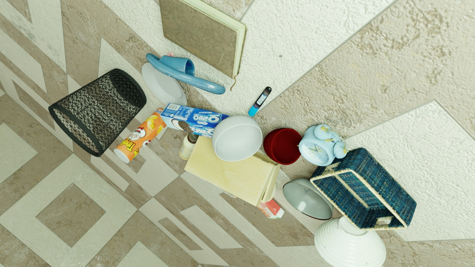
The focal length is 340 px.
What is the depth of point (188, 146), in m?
1.141
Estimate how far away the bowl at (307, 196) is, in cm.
92.4
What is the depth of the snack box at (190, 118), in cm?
99.3
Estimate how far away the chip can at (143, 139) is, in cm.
113.5
